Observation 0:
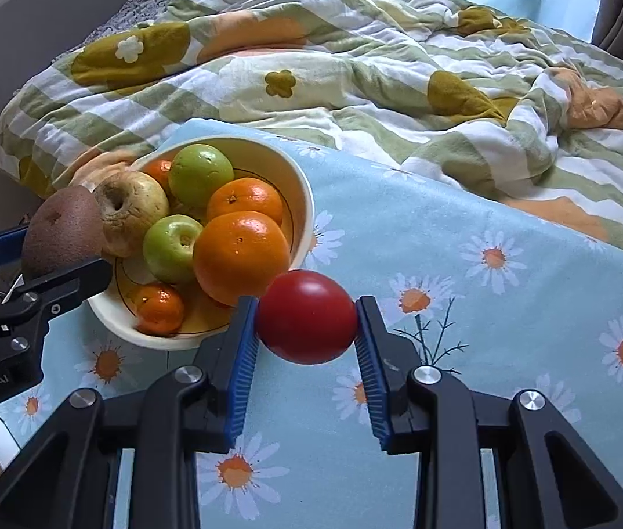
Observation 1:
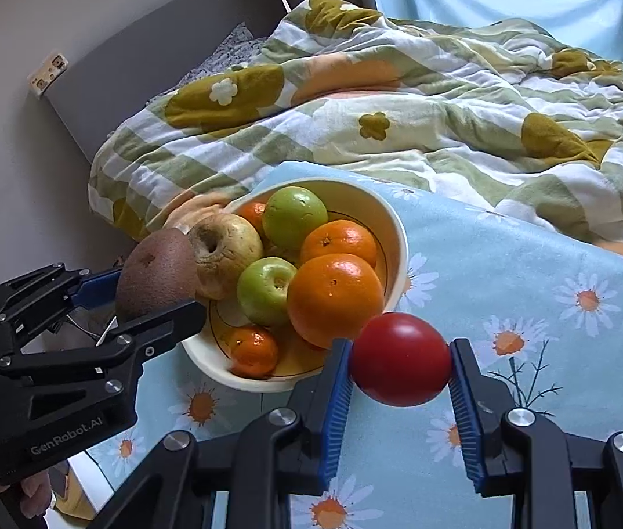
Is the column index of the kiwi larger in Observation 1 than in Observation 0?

Yes

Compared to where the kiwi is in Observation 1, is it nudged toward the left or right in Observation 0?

Left

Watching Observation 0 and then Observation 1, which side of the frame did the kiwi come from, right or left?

Left

